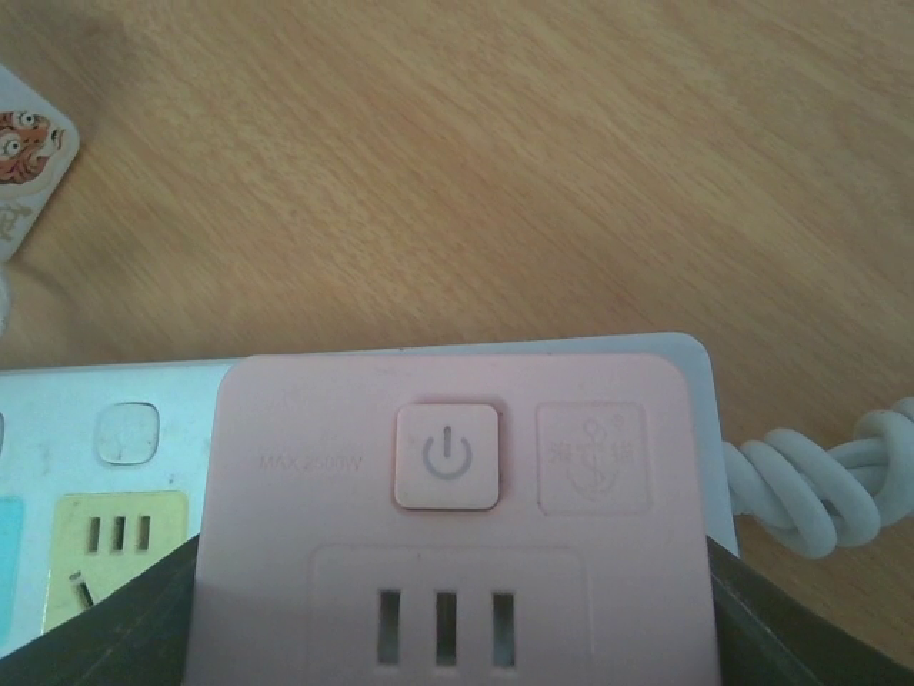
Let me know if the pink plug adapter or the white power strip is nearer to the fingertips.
pink plug adapter
